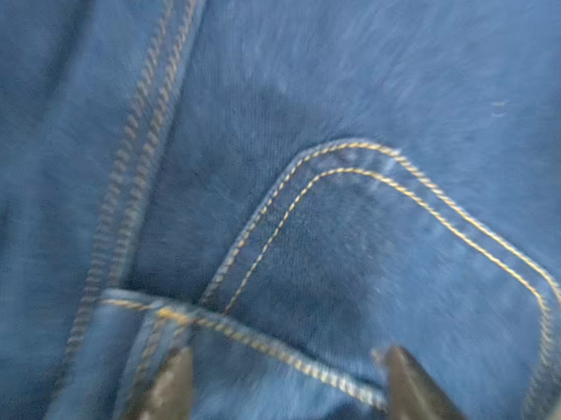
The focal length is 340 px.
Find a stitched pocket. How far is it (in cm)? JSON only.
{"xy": [336, 218], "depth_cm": 12.5}
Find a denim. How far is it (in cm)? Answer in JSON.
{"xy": [346, 96], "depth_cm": 11.4}
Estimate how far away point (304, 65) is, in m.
0.11
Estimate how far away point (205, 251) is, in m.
0.13
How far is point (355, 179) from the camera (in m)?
0.12
